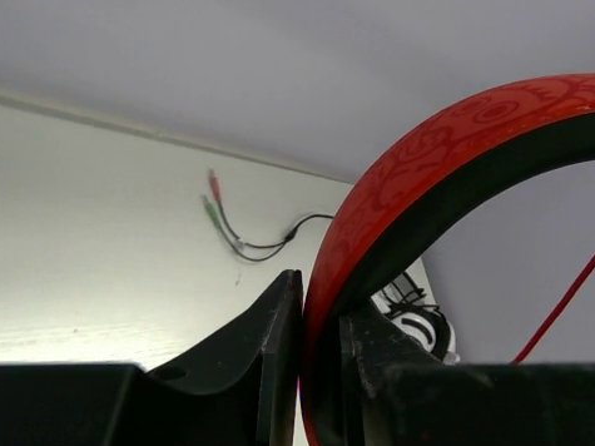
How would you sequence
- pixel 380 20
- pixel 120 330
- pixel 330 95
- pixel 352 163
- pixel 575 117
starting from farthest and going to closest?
pixel 352 163 > pixel 330 95 > pixel 380 20 > pixel 120 330 > pixel 575 117

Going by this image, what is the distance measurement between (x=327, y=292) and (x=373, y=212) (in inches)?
0.81

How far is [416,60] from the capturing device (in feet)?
2.08

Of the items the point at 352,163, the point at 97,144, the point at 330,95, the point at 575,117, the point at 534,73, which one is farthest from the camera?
the point at 352,163

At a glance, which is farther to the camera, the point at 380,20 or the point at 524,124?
the point at 380,20

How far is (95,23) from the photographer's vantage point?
1.593ft

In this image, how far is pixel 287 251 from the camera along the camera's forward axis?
2.367 ft

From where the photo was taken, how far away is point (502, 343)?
0.85m

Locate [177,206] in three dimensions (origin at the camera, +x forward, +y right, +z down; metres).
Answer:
(0.626, -0.149, -0.021)

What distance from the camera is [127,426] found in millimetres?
37

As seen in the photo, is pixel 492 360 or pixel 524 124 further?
pixel 492 360

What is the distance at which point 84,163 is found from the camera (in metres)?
0.57

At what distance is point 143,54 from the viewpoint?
0.53 m

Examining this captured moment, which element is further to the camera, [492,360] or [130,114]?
[492,360]

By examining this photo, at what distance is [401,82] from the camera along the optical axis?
670 mm

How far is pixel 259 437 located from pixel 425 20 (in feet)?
1.91

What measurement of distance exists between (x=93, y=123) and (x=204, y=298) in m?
0.24

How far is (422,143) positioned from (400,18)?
50.8 centimetres

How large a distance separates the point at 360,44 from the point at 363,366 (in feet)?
1.85

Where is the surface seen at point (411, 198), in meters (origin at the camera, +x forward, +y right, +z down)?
(0.098, 0.023, -0.005)

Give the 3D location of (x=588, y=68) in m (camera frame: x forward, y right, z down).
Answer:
(0.726, 0.453, -0.242)

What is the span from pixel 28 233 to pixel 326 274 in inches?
18.37

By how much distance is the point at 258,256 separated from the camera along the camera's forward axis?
26.76 inches
